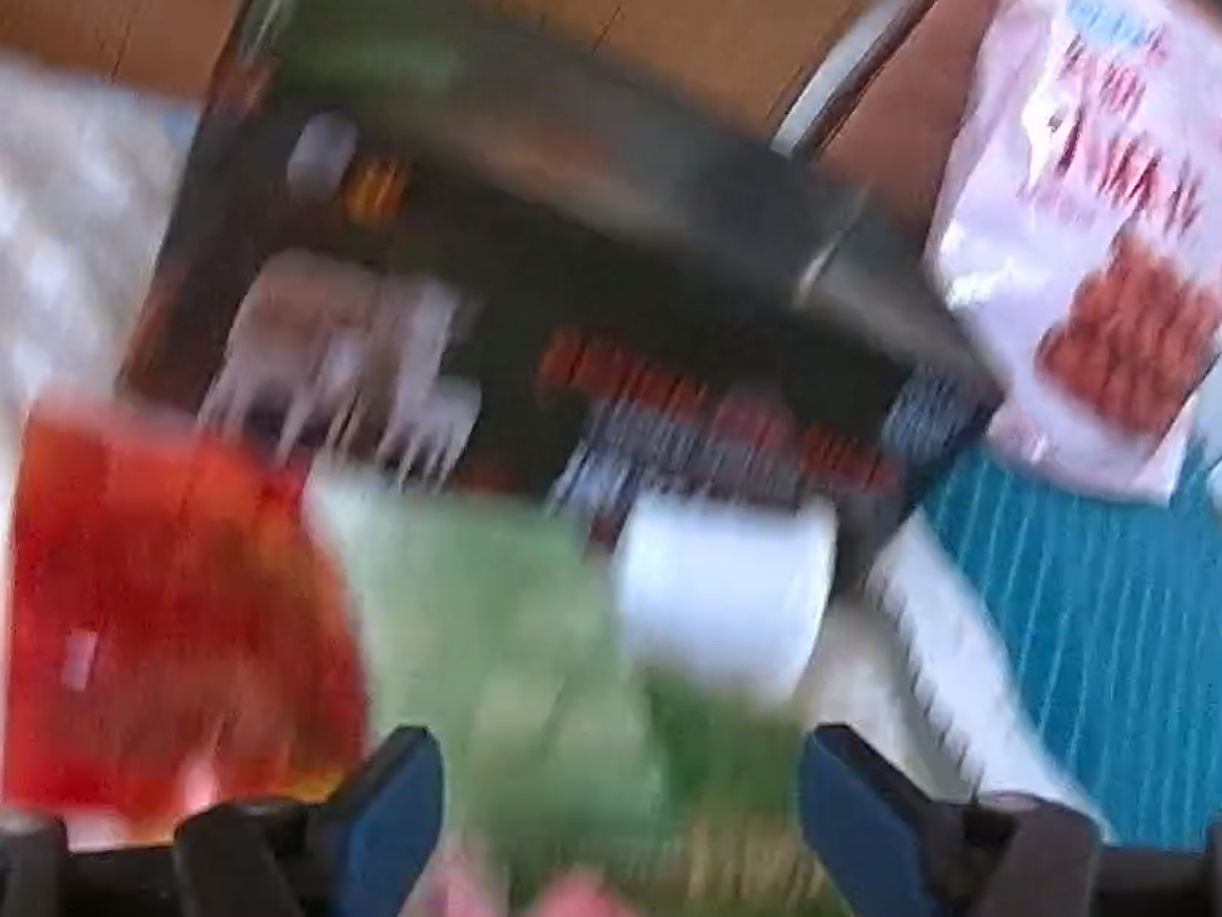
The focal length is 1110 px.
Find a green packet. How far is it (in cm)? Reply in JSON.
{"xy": [525, 662], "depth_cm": 20.4}
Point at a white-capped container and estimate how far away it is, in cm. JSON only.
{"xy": [725, 588], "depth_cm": 24.6}
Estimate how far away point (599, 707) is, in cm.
20.6
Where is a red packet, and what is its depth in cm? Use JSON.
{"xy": [169, 618], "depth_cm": 18.1}
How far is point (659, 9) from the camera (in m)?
0.41
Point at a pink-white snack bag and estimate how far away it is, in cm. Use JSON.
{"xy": [1118, 202], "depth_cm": 40.7}
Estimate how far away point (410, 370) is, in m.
0.23
